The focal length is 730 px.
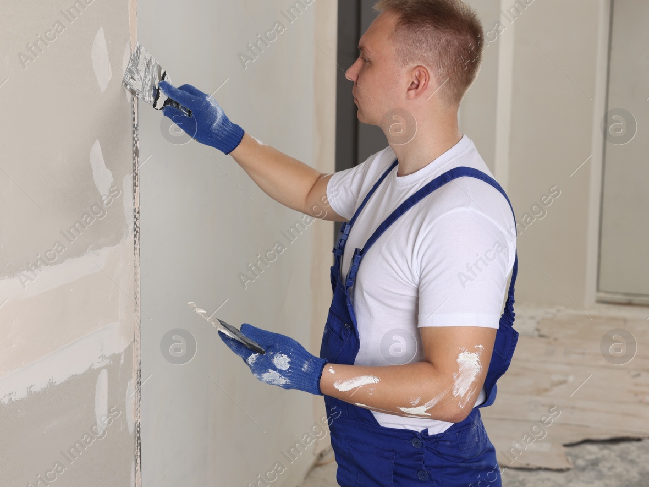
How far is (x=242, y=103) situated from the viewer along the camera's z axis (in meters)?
2.05

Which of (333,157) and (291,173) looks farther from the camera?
(333,157)

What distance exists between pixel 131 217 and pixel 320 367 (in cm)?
45

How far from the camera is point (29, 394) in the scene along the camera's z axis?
1134mm

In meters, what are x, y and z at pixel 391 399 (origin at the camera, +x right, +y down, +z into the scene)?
(0.12, 0.27, 1.27)

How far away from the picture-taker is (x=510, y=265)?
4.47 ft

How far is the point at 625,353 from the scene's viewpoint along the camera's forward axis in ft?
14.5

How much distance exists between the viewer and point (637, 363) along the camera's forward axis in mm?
4220

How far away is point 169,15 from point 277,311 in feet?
3.78

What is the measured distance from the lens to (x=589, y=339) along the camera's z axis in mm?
4668

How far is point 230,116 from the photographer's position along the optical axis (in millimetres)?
1970

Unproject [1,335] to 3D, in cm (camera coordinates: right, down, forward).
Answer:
(-48, 14, 106)

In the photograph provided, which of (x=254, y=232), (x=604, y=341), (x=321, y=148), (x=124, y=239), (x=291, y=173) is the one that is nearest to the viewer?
(x=124, y=239)

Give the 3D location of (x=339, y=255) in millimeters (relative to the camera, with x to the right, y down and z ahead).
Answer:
(31, 26, 1583)

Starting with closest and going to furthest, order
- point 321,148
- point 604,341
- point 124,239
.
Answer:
point 124,239, point 321,148, point 604,341

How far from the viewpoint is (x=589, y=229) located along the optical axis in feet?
17.0

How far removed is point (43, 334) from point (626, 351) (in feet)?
13.2

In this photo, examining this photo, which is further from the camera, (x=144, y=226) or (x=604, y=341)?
(x=604, y=341)

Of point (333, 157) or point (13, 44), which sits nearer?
point (13, 44)

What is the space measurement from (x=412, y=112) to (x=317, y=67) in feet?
4.24

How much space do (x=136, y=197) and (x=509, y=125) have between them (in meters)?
4.26

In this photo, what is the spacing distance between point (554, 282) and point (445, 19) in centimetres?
427

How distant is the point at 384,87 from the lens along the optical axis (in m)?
1.44
